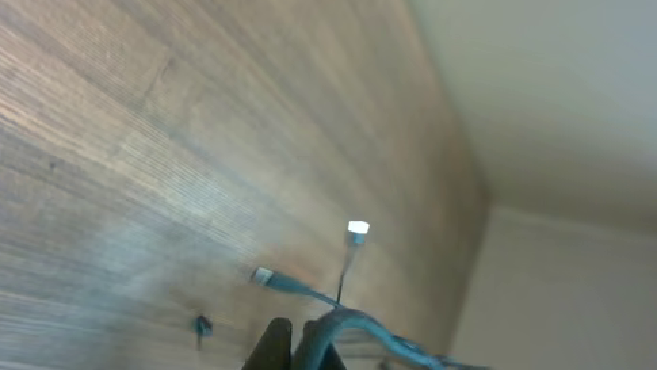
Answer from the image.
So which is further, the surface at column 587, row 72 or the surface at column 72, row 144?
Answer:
the surface at column 587, row 72
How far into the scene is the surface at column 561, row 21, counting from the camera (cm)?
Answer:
approx. 54 cm
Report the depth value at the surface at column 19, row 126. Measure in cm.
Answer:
approx. 23 cm
